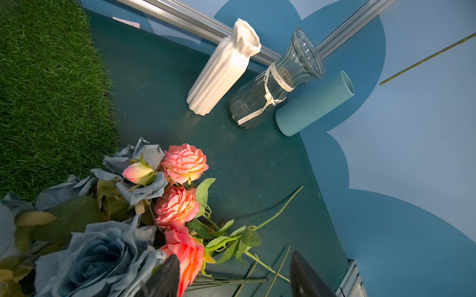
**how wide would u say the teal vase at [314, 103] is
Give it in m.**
About 0.085m.

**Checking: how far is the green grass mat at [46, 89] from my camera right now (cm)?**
About 21.7cm.

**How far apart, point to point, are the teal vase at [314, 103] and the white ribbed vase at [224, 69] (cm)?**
About 31.2cm.

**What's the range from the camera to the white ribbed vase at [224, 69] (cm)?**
About 27.1cm.

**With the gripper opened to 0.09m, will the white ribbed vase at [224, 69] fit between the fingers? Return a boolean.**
True

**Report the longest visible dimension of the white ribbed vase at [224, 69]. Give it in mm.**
About 179mm.

